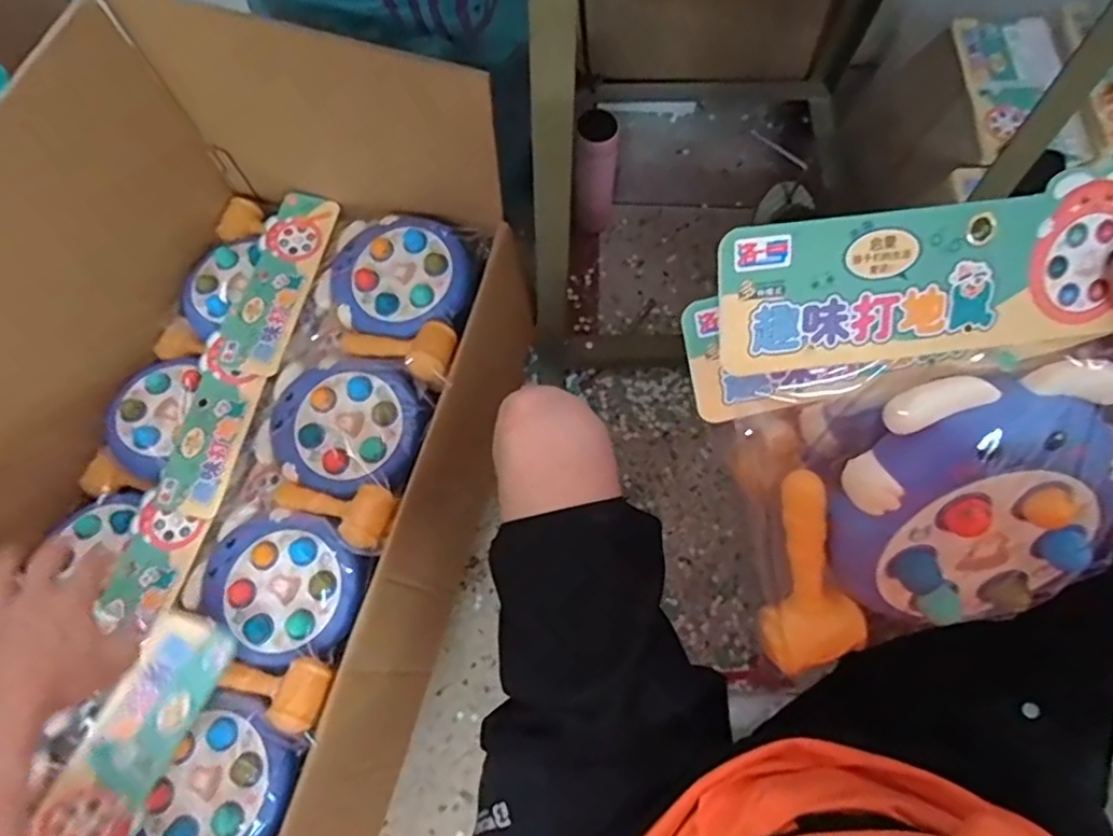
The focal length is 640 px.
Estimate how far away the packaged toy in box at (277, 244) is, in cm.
76.1
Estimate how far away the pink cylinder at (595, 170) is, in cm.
99.8
